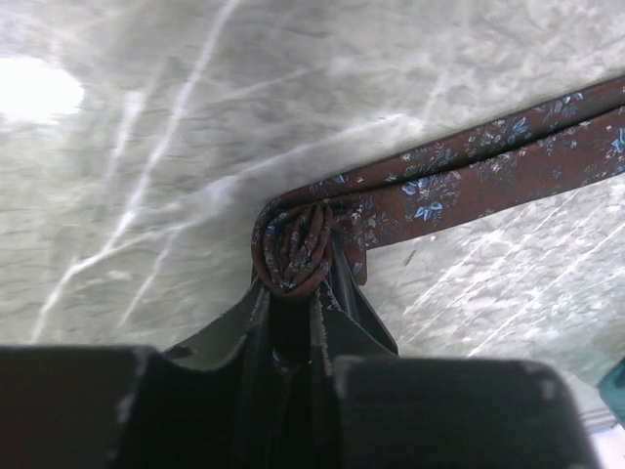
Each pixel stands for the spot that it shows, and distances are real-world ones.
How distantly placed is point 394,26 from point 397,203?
7.6 centimetres

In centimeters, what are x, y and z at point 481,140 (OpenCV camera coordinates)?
(8.1, -4.6, 17.9)

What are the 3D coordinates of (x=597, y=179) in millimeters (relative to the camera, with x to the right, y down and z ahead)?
(165, -33, 219)

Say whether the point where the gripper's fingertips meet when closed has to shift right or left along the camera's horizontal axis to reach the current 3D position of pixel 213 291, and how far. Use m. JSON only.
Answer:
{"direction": "left", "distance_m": 0.041}

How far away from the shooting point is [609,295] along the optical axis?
0.335m

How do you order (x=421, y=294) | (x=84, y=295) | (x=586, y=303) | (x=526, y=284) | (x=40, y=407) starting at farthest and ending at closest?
1. (x=586, y=303)
2. (x=526, y=284)
3. (x=421, y=294)
4. (x=84, y=295)
5. (x=40, y=407)

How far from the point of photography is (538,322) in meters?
0.320

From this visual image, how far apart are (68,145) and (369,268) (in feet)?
0.485

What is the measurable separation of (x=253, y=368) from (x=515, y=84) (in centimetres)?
16.4

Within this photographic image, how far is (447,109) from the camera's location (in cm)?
16.6

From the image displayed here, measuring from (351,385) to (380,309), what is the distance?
20.1 cm

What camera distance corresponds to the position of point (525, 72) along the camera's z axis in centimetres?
16.8

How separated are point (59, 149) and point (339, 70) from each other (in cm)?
10.0

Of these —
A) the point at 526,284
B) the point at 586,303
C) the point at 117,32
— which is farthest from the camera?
the point at 586,303

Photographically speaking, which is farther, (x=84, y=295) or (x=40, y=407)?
(x=84, y=295)

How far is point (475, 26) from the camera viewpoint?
0.484 ft

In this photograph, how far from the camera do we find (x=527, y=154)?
0.190m

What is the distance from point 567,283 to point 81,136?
13.08 inches

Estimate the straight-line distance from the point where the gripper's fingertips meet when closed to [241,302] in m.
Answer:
0.040

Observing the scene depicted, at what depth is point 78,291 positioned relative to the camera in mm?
159

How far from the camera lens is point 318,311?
0.348 ft

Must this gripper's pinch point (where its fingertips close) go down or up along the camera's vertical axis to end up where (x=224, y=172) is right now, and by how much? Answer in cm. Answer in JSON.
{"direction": "up", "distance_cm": 4.3}

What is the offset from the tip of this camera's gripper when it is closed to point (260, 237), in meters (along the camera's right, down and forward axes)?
(-0.015, -0.017, 0.008)

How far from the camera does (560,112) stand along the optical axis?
0.185m

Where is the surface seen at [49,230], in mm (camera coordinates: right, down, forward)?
(-97, -3, 140)

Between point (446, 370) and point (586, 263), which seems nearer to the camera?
point (446, 370)

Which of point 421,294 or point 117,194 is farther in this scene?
point 421,294
